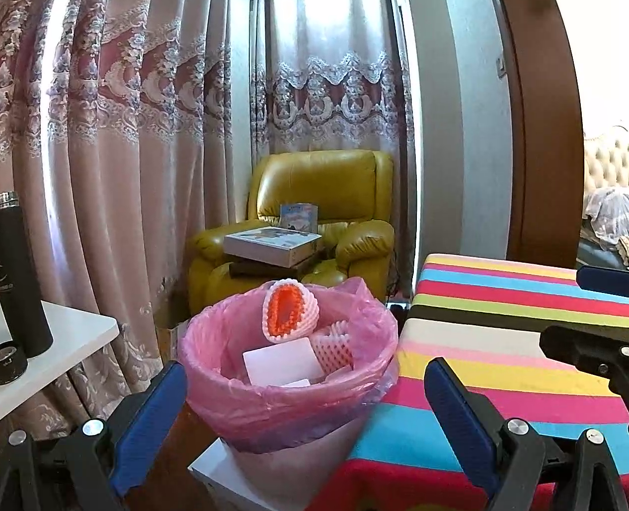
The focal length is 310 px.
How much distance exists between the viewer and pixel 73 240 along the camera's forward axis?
67.2 cm

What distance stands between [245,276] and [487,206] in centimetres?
101.9

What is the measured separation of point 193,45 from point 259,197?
0.974 meters

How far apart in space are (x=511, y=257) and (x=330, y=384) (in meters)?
0.881

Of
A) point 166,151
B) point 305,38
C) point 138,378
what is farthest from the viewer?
point 305,38

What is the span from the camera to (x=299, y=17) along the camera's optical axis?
164.6cm

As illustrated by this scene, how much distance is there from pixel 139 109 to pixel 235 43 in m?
0.967

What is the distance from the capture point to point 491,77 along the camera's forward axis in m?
0.885

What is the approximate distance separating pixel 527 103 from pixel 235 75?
62.93 inches

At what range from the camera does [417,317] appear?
404 millimetres

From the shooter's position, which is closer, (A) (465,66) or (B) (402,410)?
(B) (402,410)

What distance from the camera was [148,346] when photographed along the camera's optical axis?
3.473 feet

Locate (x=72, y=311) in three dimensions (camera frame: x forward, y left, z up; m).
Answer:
(0.400, 0.415, -0.087)

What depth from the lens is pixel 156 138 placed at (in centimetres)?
110.5

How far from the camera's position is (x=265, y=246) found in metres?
1.111

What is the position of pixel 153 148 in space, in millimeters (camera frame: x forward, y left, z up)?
(1102, 664, 461)

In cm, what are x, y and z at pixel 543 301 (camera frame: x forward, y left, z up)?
(40.9, -39.0, -6.8)

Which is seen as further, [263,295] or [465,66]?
[465,66]

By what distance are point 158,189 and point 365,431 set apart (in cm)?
125.4

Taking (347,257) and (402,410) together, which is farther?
(347,257)

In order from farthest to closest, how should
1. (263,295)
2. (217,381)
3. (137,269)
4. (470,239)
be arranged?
(470,239) → (137,269) → (263,295) → (217,381)

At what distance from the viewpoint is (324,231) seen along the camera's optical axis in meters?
1.590

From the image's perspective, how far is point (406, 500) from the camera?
0.168 metres
